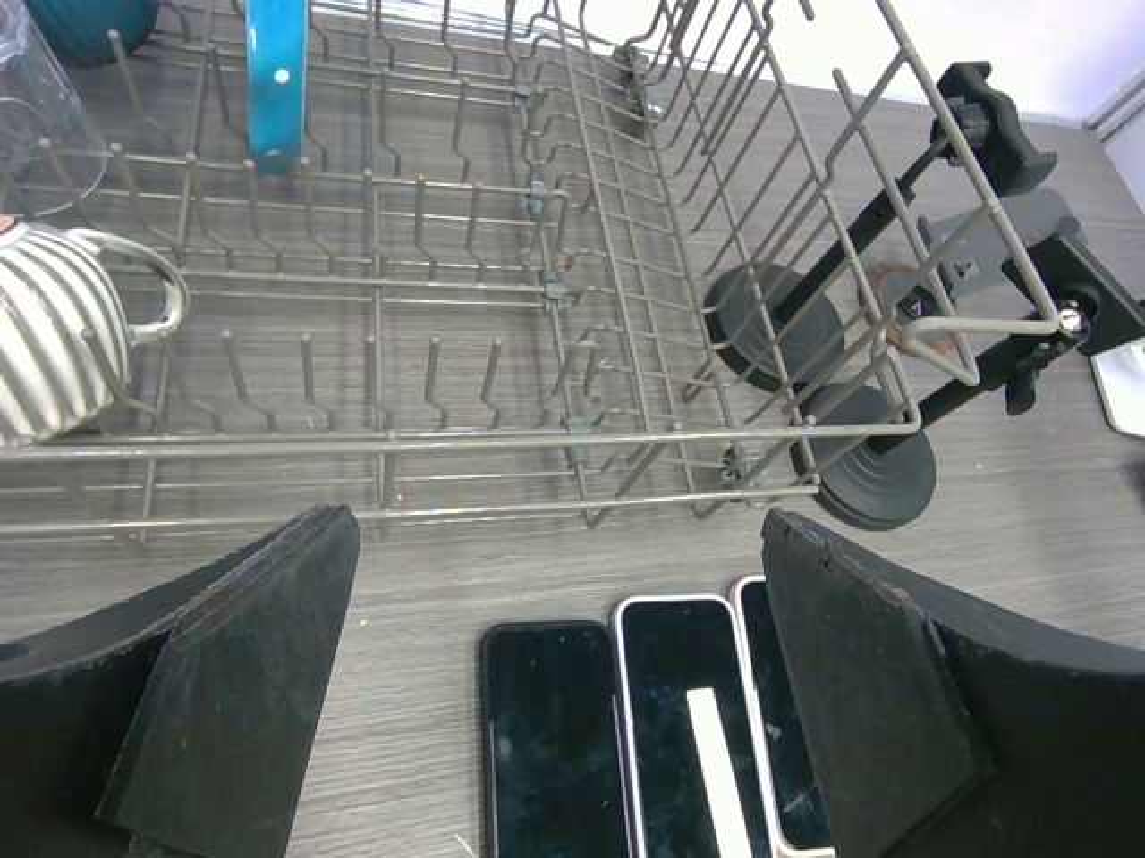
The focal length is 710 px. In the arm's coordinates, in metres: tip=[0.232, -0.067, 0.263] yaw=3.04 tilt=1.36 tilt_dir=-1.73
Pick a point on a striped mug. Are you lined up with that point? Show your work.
Striped mug: at (61, 311)
Spot straight below the gripper: (440, 681)
Gap right in the image ≈ -0.167 m
Gap up in the image ≈ 0.114 m
Image right, in the arm's axes = (cos(yaw), sin(yaw)) = (cos(3.04), sin(3.04)) = (-0.995, 0.101)
Image up, in the arm's axes = (-sin(yaw), cos(yaw)) = (-0.101, -0.995)
Move = gap right · image right + gap up · image up = -0.167 · (-0.995, 0.101) + 0.114 · (-0.101, -0.995) = (0.155, -0.130) m
Target = tip + move = (0.232, -0.067) + (0.155, -0.130) = (0.387, -0.197) m
Distance to move = √(0.155² + (-0.130)²) = 0.202 m
Lined up (within 0.02 m)? 0.202 ≥ 0.02, so no
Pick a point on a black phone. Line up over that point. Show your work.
Black phone: at (550, 728)
Spot straight below the gripper: (440, 681)
Gap right in the image ≈ 0.057 m
Gap up in the image ≈ -0.022 m
Image right, in the arm's axes = (cos(yaw), sin(yaw)) = (cos(3.04), sin(3.04)) = (-0.995, 0.101)
Image up, in the arm's axes = (-sin(yaw), cos(yaw)) = (-0.101, -0.995)
Move = gap right · image right + gap up · image up = 0.057 · (-0.995, 0.101) + (-0.022) · (-0.101, -0.995) = (-0.054, 0.028) m
Target = tip + move = (0.232, -0.067) + (-0.054, 0.028) = (0.178, -0.039) m
Distance to move = √((-0.054)² + 0.028²) = 0.061 m
Lined up already (within 0.02 m)? 0.061 ≥ 0.02, so no
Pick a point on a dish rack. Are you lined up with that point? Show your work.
Dish rack: at (546, 311)
Spot straight below the gripper: (440, 681)
Gap right in the image ≈ 0.051 m
Gap up in the image ≈ 0.238 m
Image right, in the arm's axes = (cos(yaw), sin(yaw)) = (cos(3.04), sin(3.04)) = (-0.995, 0.101)
Image up, in the arm's axes = (-sin(yaw), cos(yaw)) = (-0.101, -0.995)
Move = gap right · image right + gap up · image up = 0.051 · (-0.995, 0.101) + 0.238 · (-0.101, -0.995) = (-0.075, -0.232) m
Target = tip + move = (0.232, -0.067) + (-0.075, -0.232) = (0.157, -0.299) m
Distance to move = √((-0.075)² + (-0.232)²) = 0.244 m
Lined up (within 0.02 m)? 0.244 ≥ 0.02, so no
